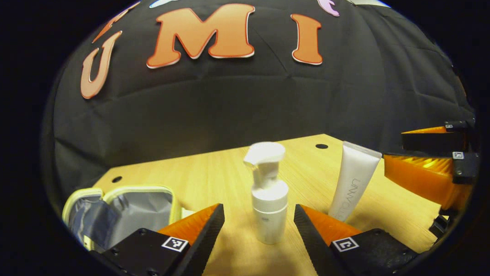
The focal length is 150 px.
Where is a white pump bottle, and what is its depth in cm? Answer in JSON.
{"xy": [268, 235], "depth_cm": 18.0}
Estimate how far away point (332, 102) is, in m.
0.59
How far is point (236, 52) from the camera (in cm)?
39.8
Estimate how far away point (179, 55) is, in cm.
34.4
